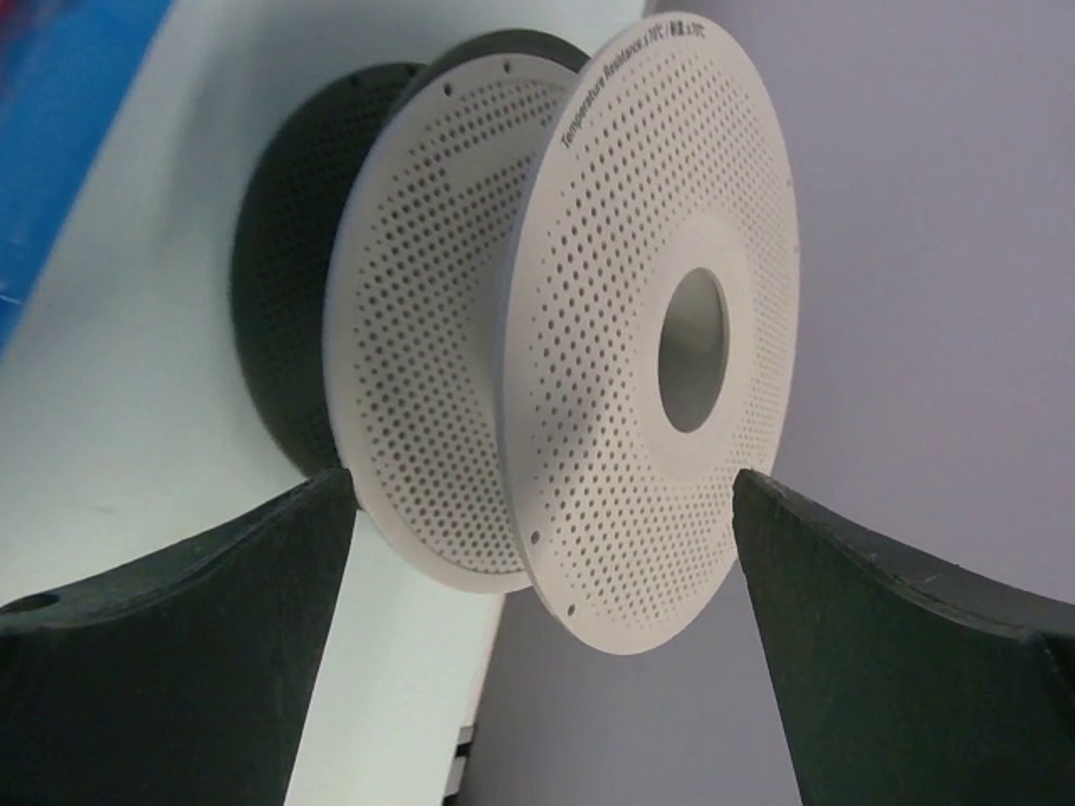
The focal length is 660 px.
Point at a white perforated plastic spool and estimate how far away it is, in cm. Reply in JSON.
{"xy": [430, 214], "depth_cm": 20.5}
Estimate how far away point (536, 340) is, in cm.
15.6
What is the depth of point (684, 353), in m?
0.234
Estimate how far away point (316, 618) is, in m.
0.125
